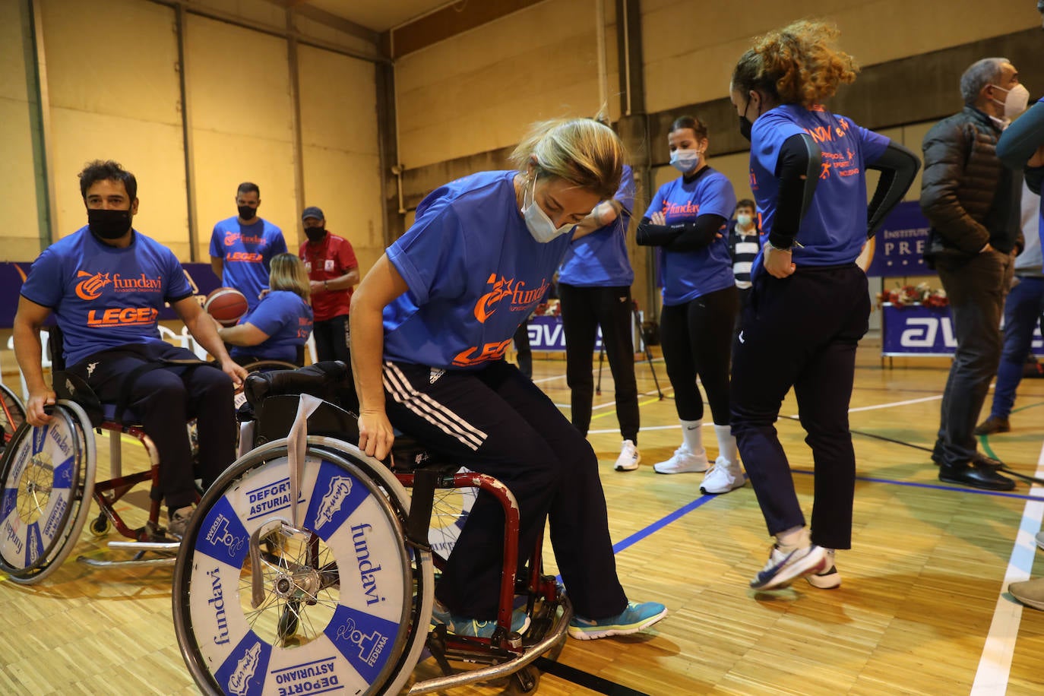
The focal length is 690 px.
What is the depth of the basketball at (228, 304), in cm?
347.5
